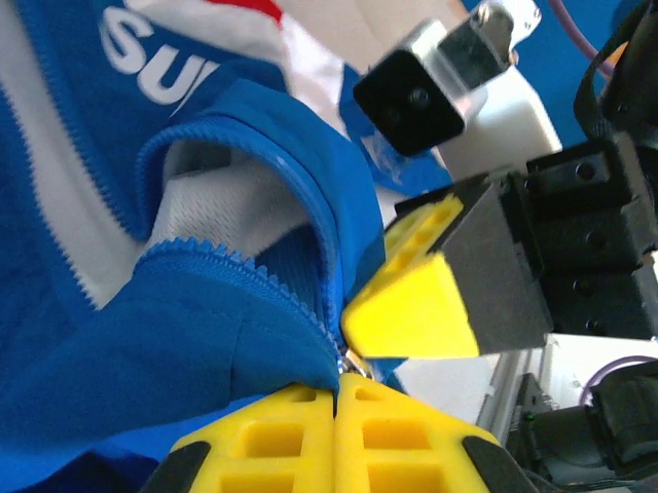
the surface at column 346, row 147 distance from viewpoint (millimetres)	123
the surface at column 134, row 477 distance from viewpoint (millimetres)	129
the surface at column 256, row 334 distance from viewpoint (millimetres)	83
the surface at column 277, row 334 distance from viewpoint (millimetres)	84
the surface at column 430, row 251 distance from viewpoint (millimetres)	125
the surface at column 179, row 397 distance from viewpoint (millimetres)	81
